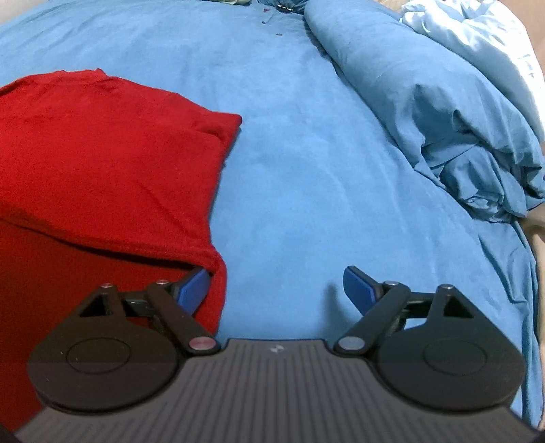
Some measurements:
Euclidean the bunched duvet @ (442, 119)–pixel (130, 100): 36.2 cm
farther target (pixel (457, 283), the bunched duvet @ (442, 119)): the bunched duvet @ (442, 119)
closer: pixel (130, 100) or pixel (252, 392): pixel (252, 392)
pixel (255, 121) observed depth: 25.0 cm
